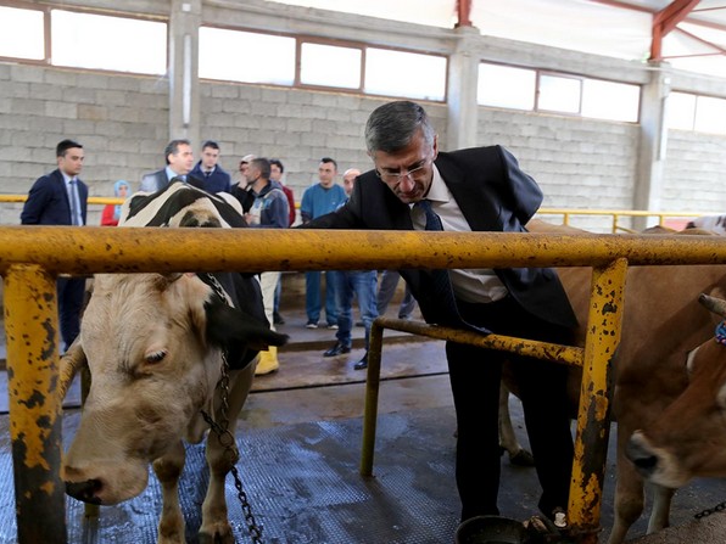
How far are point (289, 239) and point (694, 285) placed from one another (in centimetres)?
198

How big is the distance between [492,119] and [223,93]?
5.54 m

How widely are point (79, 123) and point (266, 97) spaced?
3002mm

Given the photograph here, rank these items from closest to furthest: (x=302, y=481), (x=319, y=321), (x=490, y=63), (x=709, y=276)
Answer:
(x=709, y=276), (x=302, y=481), (x=319, y=321), (x=490, y=63)

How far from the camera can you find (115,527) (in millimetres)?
2453

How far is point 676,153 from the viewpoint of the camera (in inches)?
568

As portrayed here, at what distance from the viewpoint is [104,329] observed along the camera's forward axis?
177 centimetres

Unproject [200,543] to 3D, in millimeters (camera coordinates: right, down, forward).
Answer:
(-672, 1122, 2412)

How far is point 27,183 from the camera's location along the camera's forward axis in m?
8.68

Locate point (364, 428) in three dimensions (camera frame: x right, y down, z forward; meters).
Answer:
(0.01, 0.78, 2.92)

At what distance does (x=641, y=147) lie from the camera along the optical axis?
14027 mm

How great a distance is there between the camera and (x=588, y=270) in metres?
2.89

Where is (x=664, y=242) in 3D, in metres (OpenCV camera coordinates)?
(0.70, -0.07, 1.38)

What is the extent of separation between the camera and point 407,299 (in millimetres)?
7174

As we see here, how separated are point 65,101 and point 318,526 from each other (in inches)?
331

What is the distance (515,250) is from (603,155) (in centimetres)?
1367

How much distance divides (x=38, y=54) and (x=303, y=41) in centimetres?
424

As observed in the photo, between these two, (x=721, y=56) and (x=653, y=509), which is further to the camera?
(x=721, y=56)

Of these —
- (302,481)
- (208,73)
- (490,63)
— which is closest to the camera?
(302,481)

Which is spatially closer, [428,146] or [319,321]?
[428,146]

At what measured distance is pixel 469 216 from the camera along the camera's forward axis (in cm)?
202

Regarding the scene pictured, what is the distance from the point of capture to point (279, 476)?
299 centimetres

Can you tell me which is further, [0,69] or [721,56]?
[721,56]
